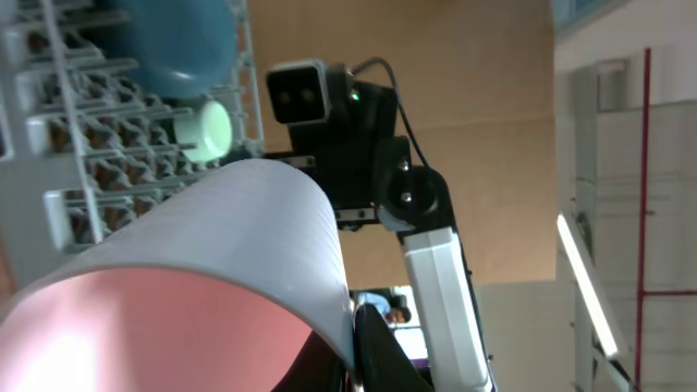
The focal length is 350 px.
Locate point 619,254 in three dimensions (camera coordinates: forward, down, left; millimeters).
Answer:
(2813, 465, -2153)

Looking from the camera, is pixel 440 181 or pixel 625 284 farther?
pixel 625 284

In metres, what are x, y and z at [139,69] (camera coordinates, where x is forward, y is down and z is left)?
(0.461, -0.167, 0.278)

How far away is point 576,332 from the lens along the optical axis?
3290 mm

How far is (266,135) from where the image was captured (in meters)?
0.898

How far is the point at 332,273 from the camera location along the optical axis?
0.083 m

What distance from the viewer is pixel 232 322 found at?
118 mm

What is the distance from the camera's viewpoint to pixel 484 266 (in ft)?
2.990

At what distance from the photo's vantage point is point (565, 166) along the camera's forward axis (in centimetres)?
308.3

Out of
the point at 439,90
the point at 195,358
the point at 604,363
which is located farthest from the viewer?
the point at 604,363

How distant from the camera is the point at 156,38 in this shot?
0.452 m

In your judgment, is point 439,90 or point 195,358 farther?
point 439,90

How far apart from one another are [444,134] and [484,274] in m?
0.378

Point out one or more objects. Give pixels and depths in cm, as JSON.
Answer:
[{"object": "dark blue bowl", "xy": [186, 44], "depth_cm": 47.9}, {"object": "cup", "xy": [218, 250], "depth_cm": 6.2}, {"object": "mint bowl", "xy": [207, 124], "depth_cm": 57.2}]

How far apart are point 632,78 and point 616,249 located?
1.320 metres

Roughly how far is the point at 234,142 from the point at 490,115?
1.921 feet

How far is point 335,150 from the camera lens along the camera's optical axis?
268 millimetres

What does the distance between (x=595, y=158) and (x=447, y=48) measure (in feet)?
8.611
